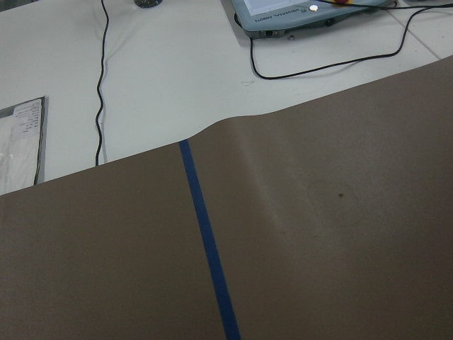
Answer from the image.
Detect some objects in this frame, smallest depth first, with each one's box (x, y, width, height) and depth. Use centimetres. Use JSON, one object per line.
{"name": "blue tape strip", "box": [179, 140, 62, 200], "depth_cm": 24.3}
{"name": "brown paper sheet", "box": [0, 57, 453, 283], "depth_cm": 27.7}
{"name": "clear plastic bag", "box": [0, 98, 44, 96], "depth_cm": 55.6}

